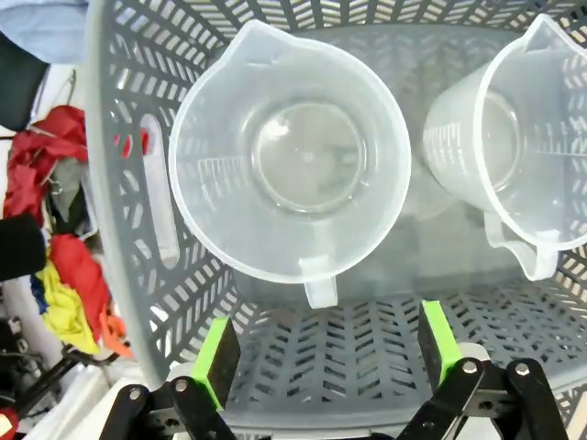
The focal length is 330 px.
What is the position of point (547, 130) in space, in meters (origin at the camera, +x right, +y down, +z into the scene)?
(0.163, -0.062, 0.167)

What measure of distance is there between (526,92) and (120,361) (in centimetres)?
179.0

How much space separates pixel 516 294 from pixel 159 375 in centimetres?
24.5

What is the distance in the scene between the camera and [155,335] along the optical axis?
0.500ft

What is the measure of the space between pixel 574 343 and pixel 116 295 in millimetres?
250

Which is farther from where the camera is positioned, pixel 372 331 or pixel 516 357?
pixel 372 331

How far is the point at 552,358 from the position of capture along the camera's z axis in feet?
0.438

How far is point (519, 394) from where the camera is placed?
0.073m

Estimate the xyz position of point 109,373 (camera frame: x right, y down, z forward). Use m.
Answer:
(-0.985, 0.779, 1.443)

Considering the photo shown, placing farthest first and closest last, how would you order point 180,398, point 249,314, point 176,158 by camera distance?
point 249,314
point 176,158
point 180,398

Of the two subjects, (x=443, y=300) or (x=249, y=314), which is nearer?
(x=443, y=300)

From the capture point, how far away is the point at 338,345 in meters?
0.194

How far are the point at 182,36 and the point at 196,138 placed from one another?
84 mm

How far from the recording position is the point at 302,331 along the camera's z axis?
215 mm

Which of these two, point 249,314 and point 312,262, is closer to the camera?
point 312,262

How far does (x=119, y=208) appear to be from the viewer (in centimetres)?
13.4

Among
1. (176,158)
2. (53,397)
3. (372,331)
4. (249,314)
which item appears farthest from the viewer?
(53,397)

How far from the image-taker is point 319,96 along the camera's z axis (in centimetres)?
20.8

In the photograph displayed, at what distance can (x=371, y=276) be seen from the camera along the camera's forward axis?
0.245 metres

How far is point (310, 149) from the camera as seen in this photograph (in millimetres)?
232

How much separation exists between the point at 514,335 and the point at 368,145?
15.8 cm

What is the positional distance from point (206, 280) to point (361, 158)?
0.446ft

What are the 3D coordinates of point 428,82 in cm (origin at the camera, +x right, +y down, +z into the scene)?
(9.4, -10.3, 21.0)
